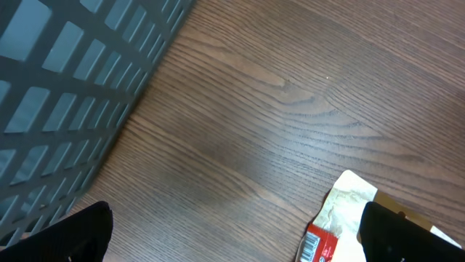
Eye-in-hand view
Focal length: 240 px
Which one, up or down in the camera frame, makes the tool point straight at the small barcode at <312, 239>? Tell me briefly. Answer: Down, in its own frame.
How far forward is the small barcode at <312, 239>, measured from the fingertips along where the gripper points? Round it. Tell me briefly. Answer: 4 inches forward.
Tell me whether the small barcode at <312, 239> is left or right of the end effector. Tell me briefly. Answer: From what I can see, right.
